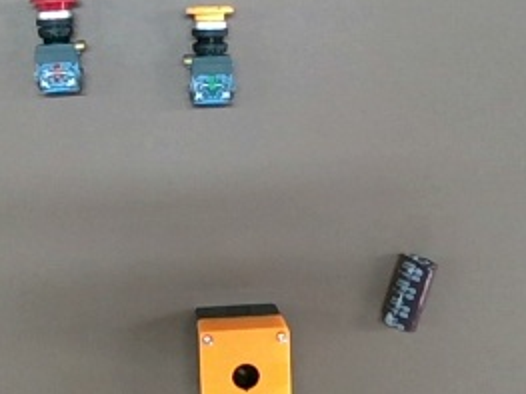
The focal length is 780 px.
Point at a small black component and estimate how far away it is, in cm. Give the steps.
Location: (413, 273)
Opposite edges: (397, 329), (418, 256)
Span in the image = sqrt((418 - 397)^2 + (329 - 256)^2) = 76 px
Physical span ≈ 6.5 cm
Depth = focal length * physical span / span in the image = 780 * 6.5 / 76 = 66.7 cm
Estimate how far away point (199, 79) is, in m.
0.624
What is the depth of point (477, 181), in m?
0.670
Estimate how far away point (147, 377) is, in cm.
68.2
